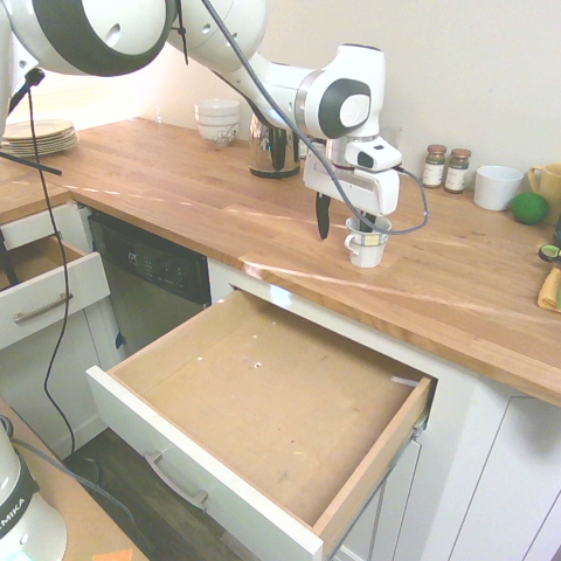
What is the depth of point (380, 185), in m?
0.736
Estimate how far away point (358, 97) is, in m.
0.657
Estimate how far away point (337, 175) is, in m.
0.815
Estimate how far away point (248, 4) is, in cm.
46.3
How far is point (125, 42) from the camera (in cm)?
34.0
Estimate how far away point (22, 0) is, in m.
0.335
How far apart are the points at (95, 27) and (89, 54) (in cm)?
2.0
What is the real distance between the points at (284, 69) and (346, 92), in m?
0.117
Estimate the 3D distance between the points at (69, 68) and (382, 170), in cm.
50.1
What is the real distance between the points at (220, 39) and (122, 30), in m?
0.162
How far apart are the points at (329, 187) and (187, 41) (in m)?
0.420
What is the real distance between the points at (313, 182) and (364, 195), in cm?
12.2
